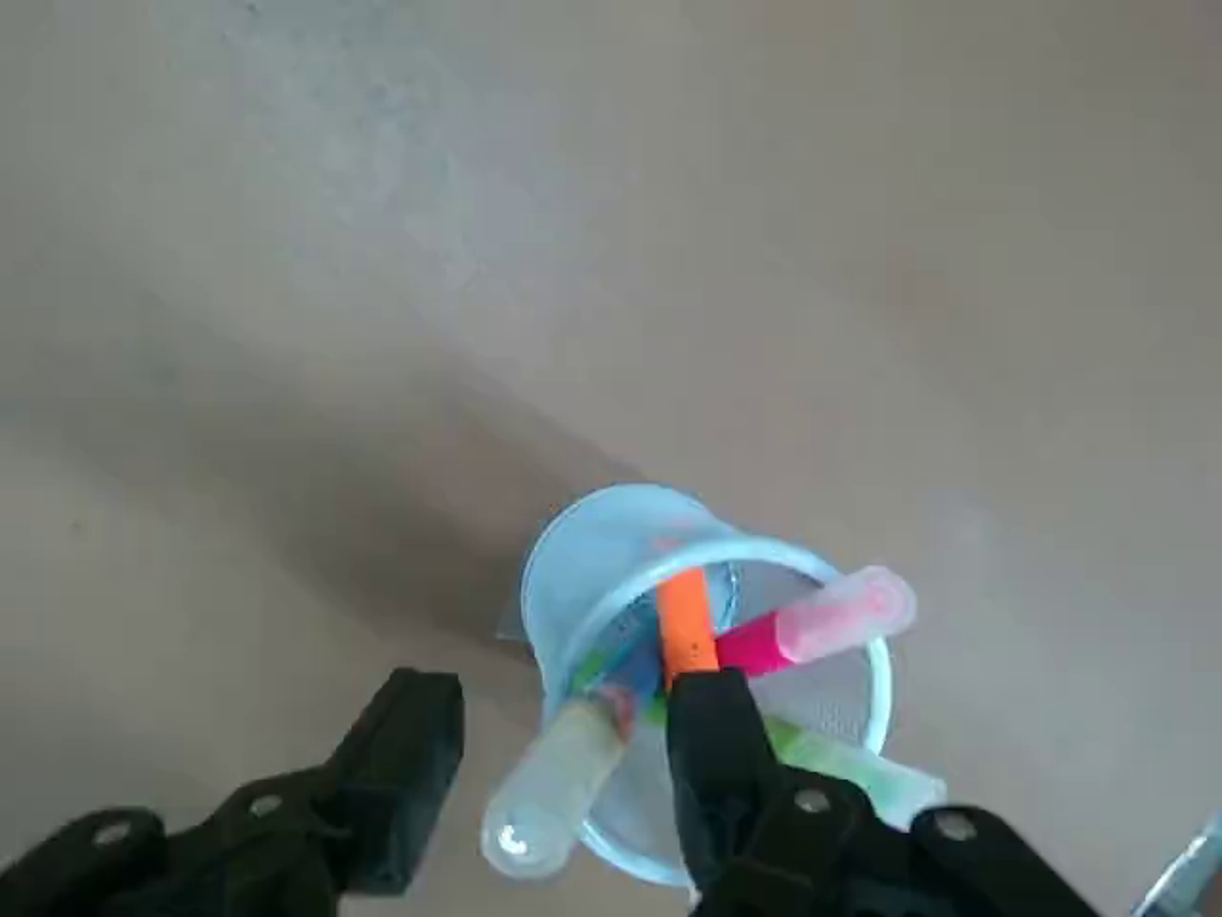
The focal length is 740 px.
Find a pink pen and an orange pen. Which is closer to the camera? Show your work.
Pink pen: at (863, 606), depth ≈ 15.3 cm
Orange pen: at (684, 616), depth ≈ 17.4 cm
Comparison: 15.3 < 17.4
Answer: pink pen
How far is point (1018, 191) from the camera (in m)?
0.277
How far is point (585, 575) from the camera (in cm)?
21.9
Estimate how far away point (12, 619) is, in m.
0.225
